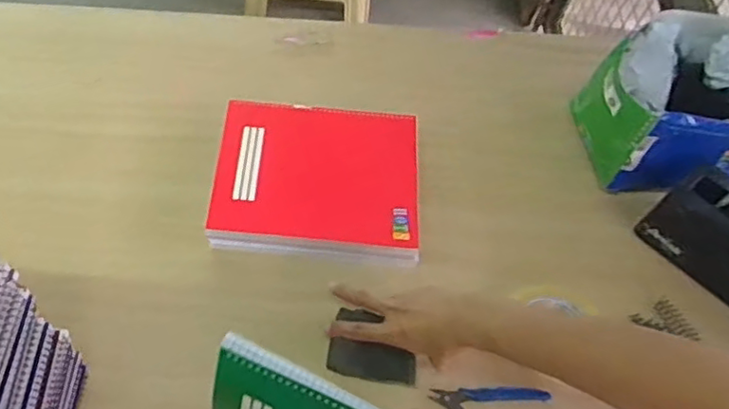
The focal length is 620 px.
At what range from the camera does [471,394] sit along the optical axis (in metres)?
0.717

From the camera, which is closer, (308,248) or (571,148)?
(308,248)

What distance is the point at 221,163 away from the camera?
78.1cm

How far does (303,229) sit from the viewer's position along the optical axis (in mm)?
760

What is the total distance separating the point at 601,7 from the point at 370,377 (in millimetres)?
1913

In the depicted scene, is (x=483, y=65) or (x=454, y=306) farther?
(x=483, y=65)

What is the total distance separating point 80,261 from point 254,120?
0.289m

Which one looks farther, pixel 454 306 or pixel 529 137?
pixel 529 137

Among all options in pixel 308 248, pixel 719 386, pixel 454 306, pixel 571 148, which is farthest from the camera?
pixel 571 148

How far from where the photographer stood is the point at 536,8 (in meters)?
2.542

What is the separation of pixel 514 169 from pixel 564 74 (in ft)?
0.599

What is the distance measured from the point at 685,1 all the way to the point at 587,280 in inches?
40.63

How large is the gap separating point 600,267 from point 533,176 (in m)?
0.157

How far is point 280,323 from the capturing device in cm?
70.2

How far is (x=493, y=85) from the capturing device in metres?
0.989

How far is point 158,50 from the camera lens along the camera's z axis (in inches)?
35.67

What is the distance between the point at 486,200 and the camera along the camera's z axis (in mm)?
887

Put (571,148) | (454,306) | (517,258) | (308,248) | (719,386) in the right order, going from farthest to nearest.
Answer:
(571,148) > (517,258) > (308,248) > (454,306) > (719,386)

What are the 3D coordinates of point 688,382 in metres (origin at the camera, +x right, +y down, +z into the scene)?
(0.214, 0.120, 0.461)

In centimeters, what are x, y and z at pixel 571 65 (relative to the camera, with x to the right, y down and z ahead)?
(30.9, -21.3, 100.6)

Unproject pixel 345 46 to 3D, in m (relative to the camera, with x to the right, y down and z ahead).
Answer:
(-0.033, -0.252, 0.995)

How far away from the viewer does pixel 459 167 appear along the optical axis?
913 millimetres

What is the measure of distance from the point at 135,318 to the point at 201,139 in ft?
0.922
